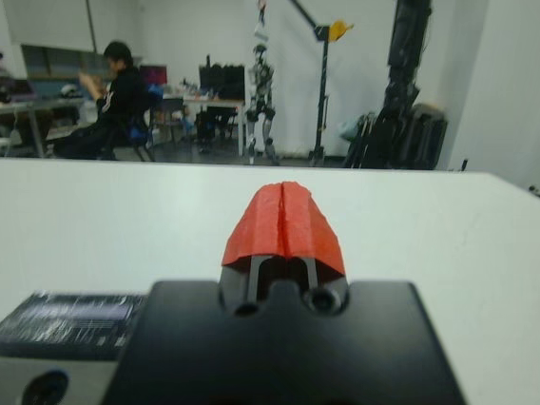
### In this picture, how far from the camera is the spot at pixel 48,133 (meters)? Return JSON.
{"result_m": 2.86}

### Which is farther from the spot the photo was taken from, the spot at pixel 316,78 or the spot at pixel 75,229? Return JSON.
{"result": "spot at pixel 316,78"}

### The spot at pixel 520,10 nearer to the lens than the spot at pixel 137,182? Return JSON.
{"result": false}

